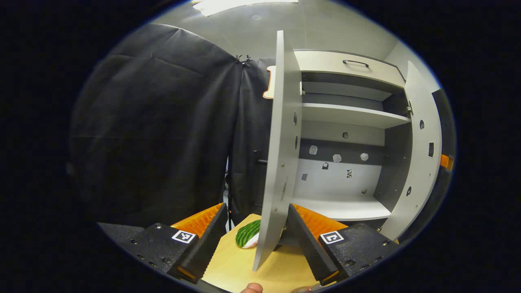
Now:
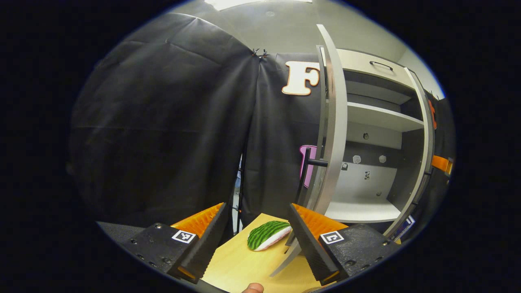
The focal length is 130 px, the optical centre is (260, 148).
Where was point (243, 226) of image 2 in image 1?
[234, 225]
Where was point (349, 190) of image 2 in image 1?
[332, 189]
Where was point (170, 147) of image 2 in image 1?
[161, 154]
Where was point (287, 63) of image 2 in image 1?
[268, 68]
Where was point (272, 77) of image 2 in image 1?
[255, 82]
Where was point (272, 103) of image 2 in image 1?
[254, 108]
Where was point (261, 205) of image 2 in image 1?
[249, 206]
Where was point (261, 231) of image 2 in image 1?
[247, 229]
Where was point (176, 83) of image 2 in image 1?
[163, 95]
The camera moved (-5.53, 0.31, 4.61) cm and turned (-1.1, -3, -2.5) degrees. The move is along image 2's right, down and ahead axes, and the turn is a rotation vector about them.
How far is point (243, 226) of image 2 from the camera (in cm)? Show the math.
In image 1: (234, 225)
Lens distortion: too large to triangulate
Depth ~ 81.6 cm
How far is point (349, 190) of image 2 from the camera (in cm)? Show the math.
In image 1: (332, 189)
Lens distortion: too large to triangulate
Depth ~ 53.0 cm
